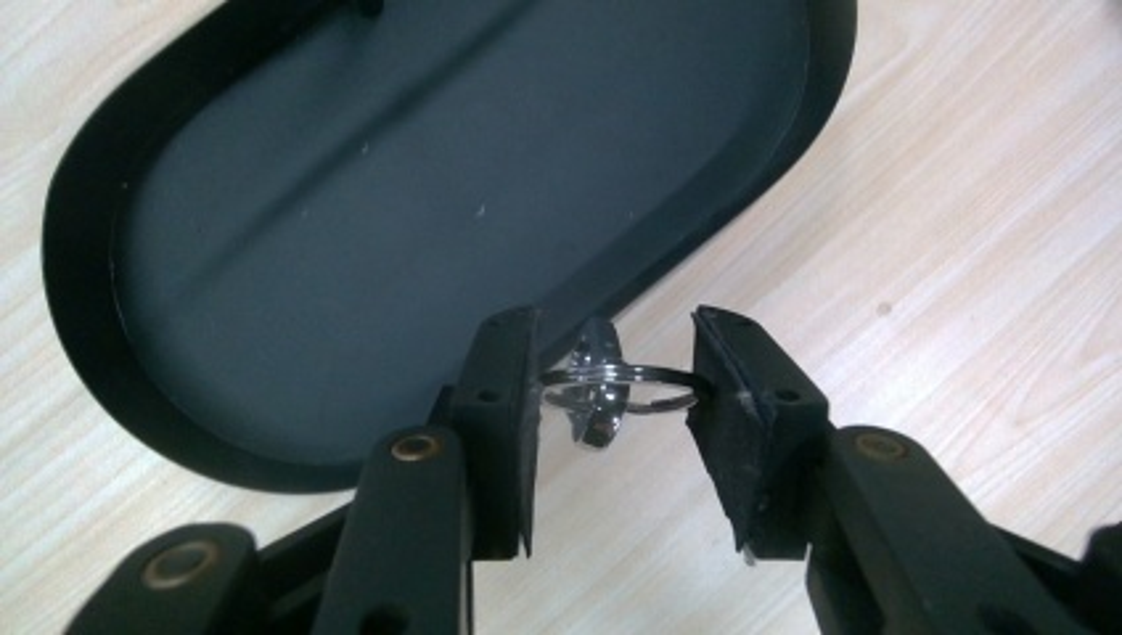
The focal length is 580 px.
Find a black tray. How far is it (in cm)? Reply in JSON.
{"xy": [353, 178], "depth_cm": 21.1}
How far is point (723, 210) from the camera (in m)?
0.230
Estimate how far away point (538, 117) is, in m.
0.219
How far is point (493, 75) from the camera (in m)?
0.216
